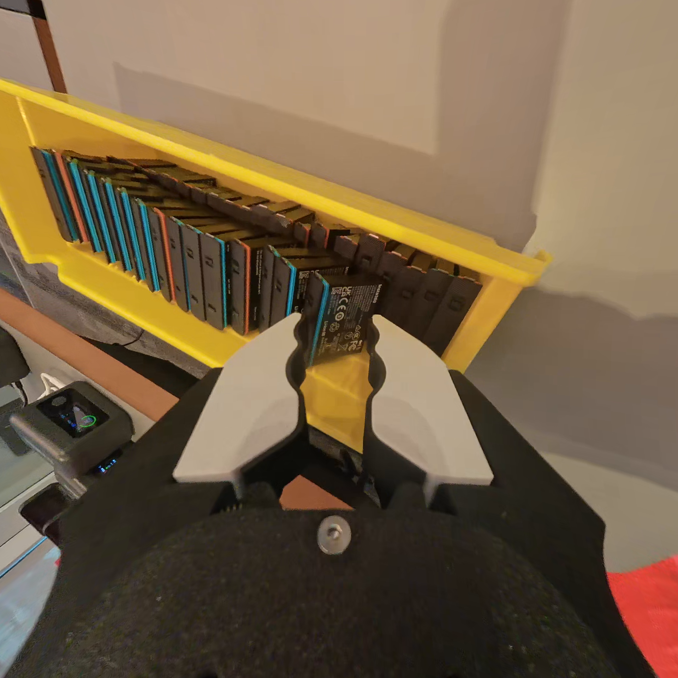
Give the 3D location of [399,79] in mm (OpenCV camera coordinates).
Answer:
(31, -135, 147)

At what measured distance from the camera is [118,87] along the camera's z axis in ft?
0.724

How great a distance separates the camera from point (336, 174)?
0.599 feet

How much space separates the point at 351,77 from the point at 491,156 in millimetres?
87

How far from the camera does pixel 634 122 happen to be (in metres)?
0.121

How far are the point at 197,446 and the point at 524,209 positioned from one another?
0.182 meters

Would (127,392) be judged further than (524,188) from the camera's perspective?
Yes

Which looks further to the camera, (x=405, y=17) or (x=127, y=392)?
(x=127, y=392)

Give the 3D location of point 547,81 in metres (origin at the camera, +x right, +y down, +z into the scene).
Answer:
(0.092, -0.114, 0.126)

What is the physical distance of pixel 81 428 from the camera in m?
0.263

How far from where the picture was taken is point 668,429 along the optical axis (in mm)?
170

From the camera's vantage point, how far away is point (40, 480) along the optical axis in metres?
2.851

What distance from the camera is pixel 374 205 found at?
5.35 inches

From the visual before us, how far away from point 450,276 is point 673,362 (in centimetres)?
13.4

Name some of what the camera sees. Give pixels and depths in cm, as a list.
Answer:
- yellow bin (367, 220): 8.6 cm

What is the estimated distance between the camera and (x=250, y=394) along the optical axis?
83 mm

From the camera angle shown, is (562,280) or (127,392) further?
(127,392)

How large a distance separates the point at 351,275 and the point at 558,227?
111mm
